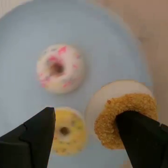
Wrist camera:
> What is the depth gap between the gripper fingertips and the pink-sprinkled donut at <57, 68>, along the approach direction only?
I'd say 0.050 meters.
> how should u move the fingers to reach the orange crumb donut at <108, 120> (side, height, depth)
The fingertips need to go 0.014 meters right, 0.000 meters down and 0.012 meters back.
> Operator check: the pink-sprinkled donut at <57, 68> left or right of TCP?
Going by the photo, left.
